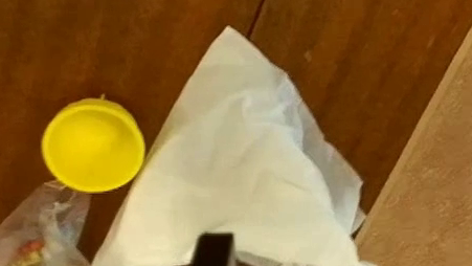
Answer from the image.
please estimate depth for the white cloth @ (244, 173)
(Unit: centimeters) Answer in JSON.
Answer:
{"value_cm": 51.6}
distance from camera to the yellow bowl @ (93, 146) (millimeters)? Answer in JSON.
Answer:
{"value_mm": 476}
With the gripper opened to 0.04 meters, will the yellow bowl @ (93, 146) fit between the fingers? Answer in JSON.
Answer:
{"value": false}
